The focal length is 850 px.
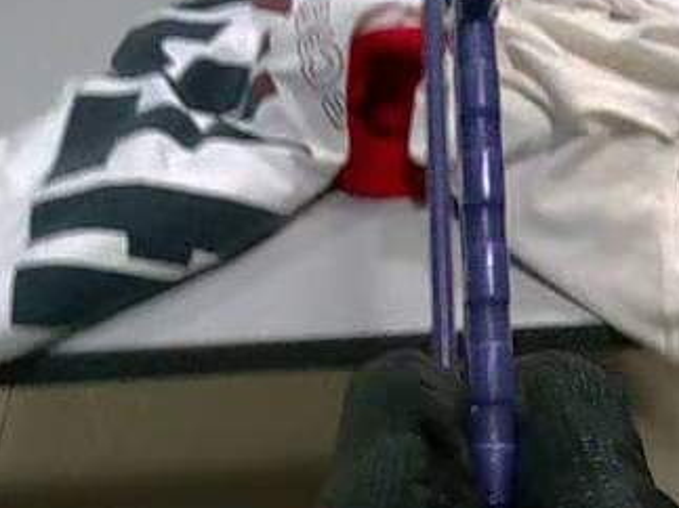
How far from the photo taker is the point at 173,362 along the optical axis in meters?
0.299

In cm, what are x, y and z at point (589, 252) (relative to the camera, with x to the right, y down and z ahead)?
(9.7, 0.0, 32.5)

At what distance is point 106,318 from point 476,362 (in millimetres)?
247

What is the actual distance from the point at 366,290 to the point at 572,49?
0.428 feet

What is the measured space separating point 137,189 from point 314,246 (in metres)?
0.073

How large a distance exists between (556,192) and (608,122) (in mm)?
33

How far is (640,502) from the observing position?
0.205 ft

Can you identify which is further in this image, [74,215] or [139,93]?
[139,93]

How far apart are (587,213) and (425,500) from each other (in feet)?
0.924

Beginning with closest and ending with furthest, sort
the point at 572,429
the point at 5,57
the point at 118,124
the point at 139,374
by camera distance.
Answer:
the point at 572,429
the point at 139,374
the point at 118,124
the point at 5,57

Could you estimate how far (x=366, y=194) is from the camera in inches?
15.04

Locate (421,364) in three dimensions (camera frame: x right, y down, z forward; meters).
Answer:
(0.008, 0.011, 0.084)

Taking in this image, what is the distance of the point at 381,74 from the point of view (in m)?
0.379

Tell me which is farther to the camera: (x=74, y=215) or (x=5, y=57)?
(x=5, y=57)

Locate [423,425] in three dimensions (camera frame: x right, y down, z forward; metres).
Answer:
(0.007, 0.015, 0.073)

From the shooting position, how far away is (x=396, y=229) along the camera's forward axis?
1.199 ft

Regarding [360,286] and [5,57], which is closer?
[360,286]

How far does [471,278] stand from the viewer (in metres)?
0.087

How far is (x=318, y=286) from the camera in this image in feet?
1.088

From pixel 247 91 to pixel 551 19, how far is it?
0.136m

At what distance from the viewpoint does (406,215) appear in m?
0.375

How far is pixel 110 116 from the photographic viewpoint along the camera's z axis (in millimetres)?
365

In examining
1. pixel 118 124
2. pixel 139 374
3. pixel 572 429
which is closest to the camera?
pixel 572 429
